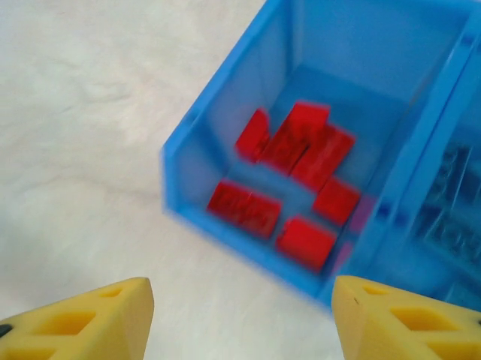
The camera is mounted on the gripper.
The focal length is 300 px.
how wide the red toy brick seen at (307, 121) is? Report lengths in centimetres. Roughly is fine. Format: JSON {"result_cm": 3}
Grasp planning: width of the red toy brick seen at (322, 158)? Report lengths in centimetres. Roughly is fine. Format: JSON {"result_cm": 3}
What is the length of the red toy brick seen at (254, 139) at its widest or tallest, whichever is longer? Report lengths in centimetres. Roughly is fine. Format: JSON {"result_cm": 5}
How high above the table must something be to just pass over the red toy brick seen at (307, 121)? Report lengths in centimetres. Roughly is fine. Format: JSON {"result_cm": 6}
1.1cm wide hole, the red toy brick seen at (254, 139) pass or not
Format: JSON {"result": false}
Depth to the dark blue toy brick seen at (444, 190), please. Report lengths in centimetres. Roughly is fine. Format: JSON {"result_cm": 25}
